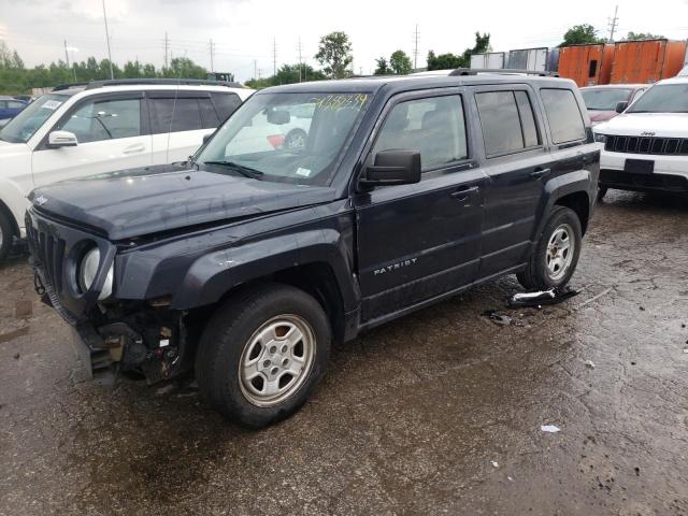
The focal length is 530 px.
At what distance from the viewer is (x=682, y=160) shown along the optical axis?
24.2 ft

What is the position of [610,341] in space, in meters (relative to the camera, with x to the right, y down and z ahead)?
(2.05, 0.64, 4.09)

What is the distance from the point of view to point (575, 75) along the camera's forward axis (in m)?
21.8

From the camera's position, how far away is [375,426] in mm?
3061

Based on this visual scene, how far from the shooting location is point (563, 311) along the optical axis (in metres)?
4.66

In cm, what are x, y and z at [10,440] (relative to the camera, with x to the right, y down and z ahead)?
(-184, 101, 293)

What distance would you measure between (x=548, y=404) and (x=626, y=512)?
878 millimetres

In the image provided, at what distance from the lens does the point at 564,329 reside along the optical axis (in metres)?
4.30

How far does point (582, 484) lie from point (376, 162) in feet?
6.50

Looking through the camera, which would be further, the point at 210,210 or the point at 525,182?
the point at 525,182

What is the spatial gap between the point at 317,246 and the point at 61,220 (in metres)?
1.35

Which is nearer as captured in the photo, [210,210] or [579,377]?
[210,210]

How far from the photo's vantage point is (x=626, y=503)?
8.13ft

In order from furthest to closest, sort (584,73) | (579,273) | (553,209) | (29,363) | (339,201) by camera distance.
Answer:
1. (584,73)
2. (579,273)
3. (553,209)
4. (29,363)
5. (339,201)

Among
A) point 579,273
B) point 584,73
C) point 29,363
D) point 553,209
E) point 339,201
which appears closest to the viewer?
point 339,201

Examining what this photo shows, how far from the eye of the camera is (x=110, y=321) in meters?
2.61

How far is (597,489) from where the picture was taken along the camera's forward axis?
2.56 meters

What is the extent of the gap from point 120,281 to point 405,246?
1.78 meters

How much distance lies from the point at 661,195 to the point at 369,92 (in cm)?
810

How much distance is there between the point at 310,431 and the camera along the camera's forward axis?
3.02 meters

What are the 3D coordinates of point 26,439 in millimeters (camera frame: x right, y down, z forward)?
(-1758, 1002, 2939)

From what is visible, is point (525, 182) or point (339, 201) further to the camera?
point (525, 182)

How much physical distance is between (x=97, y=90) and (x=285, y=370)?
475 centimetres
